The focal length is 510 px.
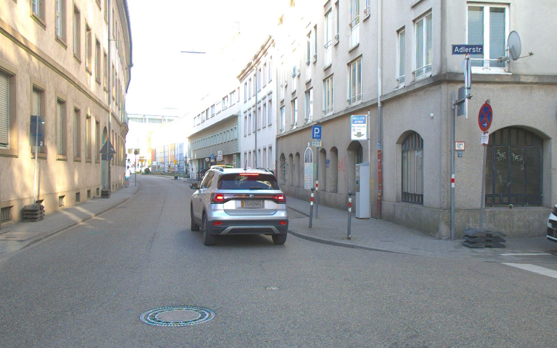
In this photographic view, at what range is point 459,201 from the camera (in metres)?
11.8

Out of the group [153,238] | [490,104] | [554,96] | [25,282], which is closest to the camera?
[25,282]

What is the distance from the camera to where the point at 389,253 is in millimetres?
9522

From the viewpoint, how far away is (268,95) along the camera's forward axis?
36.0 m

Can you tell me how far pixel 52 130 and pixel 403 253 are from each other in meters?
13.6

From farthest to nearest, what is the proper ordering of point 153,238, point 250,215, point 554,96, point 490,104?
1. point 554,96
2. point 153,238
3. point 490,104
4. point 250,215

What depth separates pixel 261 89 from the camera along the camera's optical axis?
1529 inches

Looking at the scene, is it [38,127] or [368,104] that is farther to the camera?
[368,104]

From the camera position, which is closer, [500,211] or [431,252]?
[431,252]

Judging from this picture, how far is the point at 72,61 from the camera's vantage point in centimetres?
2115

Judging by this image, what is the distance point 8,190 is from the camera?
1370 cm

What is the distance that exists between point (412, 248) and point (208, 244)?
416cm

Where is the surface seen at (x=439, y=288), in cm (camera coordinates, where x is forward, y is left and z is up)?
(645, -205, -139)

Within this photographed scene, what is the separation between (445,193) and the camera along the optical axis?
11.8m

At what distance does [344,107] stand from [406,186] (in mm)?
5506

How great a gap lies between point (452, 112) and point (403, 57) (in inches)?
126

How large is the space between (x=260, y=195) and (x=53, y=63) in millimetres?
11605

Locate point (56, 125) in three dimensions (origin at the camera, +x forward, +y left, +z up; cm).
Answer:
(1852, 815, 170)

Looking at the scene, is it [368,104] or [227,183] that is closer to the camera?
[227,183]

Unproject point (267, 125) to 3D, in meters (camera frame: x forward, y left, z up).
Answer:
(36.35, 0.79, 3.33)

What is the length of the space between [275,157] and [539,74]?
74.5 ft

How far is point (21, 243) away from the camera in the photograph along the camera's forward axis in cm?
1065

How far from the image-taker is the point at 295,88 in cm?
2738
